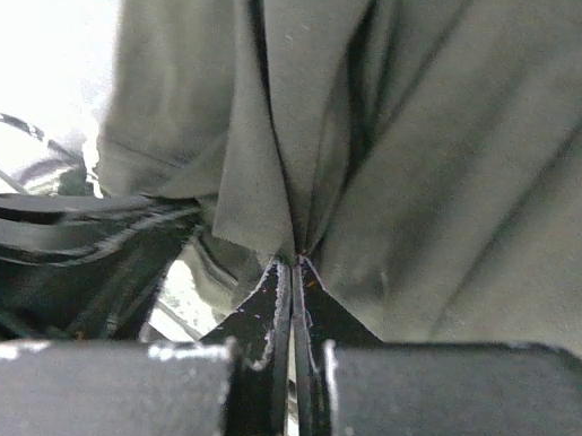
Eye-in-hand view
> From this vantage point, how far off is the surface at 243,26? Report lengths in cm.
13.4cm
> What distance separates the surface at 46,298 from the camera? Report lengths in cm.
12.0cm
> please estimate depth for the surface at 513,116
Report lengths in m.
0.108m
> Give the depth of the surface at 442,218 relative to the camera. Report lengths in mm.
127mm
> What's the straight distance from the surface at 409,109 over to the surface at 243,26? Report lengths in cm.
5.7cm
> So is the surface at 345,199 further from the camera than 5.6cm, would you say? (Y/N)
Y
